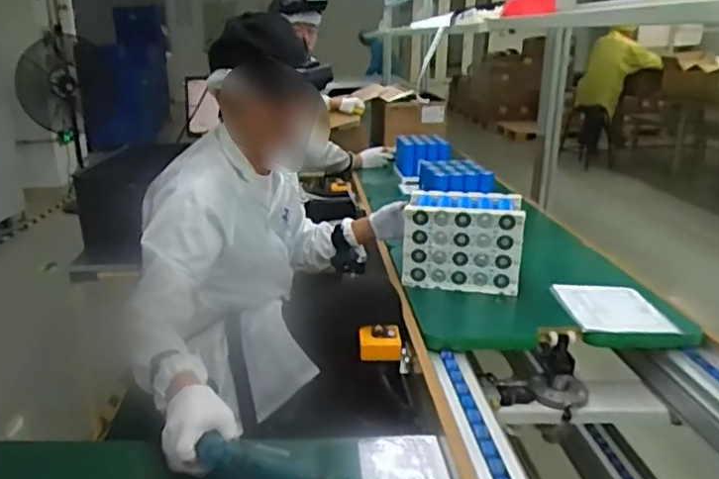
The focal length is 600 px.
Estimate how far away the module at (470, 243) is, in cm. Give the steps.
Opposite edges: (402, 243), (523, 243)
Physical size ~ 26.1 cm
Size in the image = 523 - 402 = 121 px
Distance = focal length * physical size / size in the image = 600 * 26.1 / 121 = 129.4 cm
